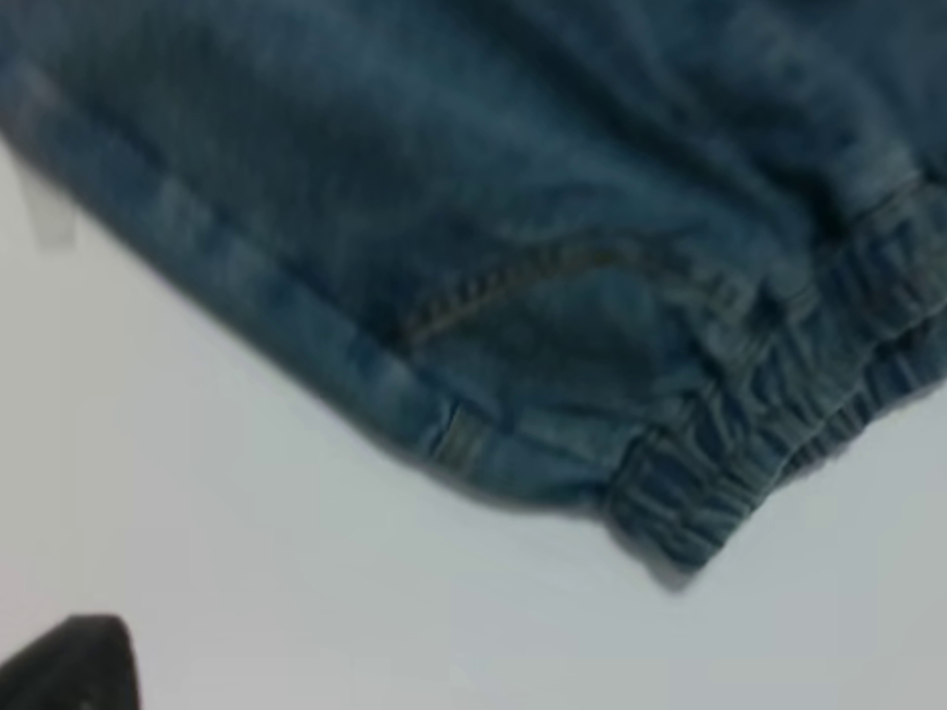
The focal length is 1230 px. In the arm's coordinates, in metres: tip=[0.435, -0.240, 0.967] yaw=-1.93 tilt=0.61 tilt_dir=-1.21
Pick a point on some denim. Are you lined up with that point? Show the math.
Denim: at (616, 185)
Going straight down, the gripper lands at: (152, 474)
Gap right in the picture: about 0.117 m
Gap up in the picture: about 0.078 m
Picture right, in the arm's axes = (cos(yaw), sin(yaw)) = (cos(-1.93), sin(-1.93)) = (-0.352, -0.936)
Picture up, in the arm's axes = (-sin(yaw), cos(yaw)) = (0.936, -0.352)
Move = gap right * picture right + gap up * picture up = 0.117 * (-0.352, -0.936) + 0.078 * (0.936, -0.352) = (0.032, -0.137) m
Target = tip + move = (0.435, -0.240) + (0.032, -0.137) = (0.467, -0.377) m
Distance to move = sqrt(0.032^2 + (-0.137)^2) = 0.141 m
Lined up (within 0.02 m)? 0.141 >= 0.02, so no
